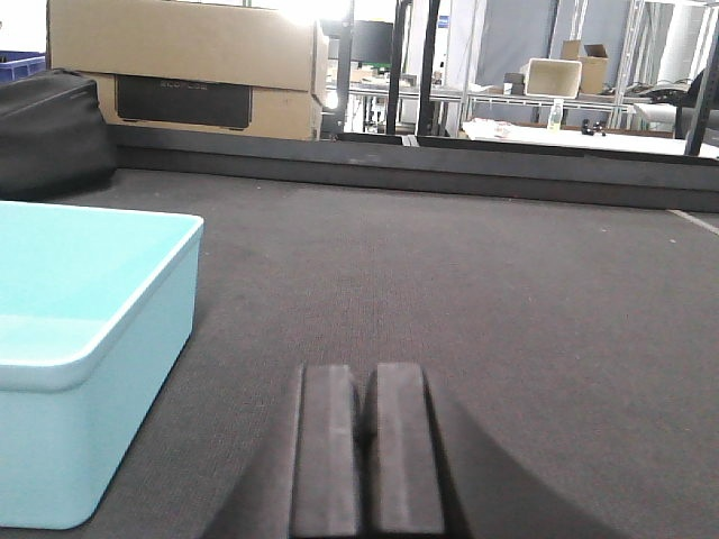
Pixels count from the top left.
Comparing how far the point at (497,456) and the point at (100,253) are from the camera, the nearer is the point at (497,456).
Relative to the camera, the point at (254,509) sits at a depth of 7.3 centimetres.
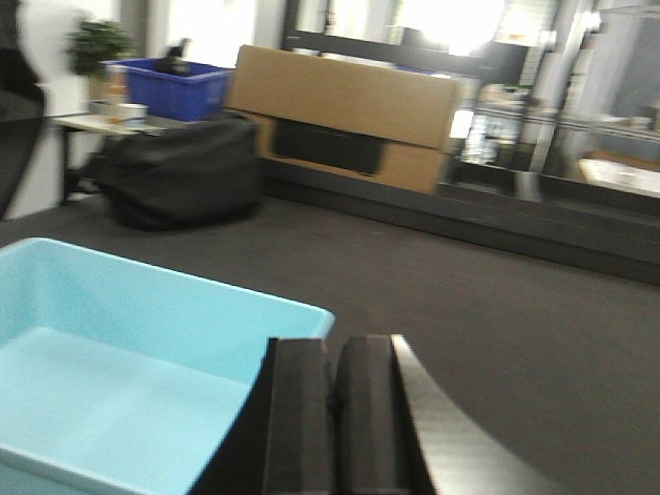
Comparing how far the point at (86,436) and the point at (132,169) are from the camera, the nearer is the point at (86,436).
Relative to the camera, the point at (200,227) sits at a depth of 89.4 centimetres.
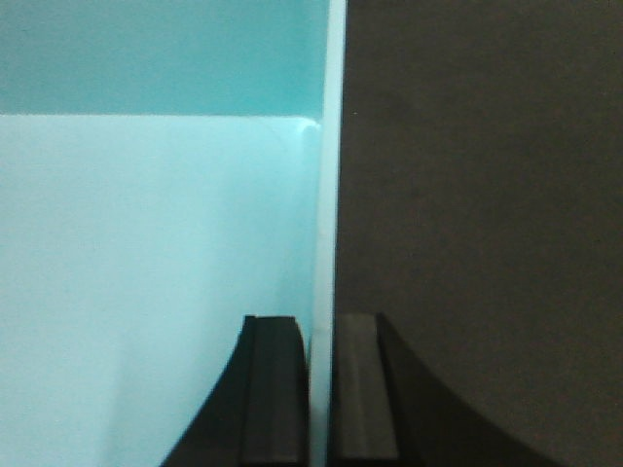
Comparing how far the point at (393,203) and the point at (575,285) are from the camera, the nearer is the point at (575,285).
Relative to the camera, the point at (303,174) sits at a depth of 22.9 centimetres.
